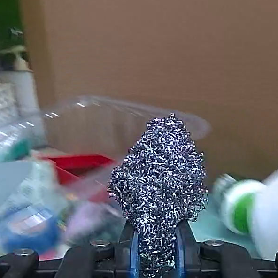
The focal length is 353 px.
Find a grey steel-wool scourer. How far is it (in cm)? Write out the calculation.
Location: (158, 177)
Opposite edges: (123, 212), (204, 180)
Size in pixels = √((204 − 123)² + (212 − 180)²) = 87 px
Actual size ≈ 3.7 cm
Distance from the camera = focal length × actual size / size in pixels = 353 × 3.7 / 87 = 15.0 cm
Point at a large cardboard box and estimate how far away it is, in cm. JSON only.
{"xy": [266, 27], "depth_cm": 34.6}
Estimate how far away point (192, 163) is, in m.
0.153
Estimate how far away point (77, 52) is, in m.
0.522
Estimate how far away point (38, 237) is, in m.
0.282
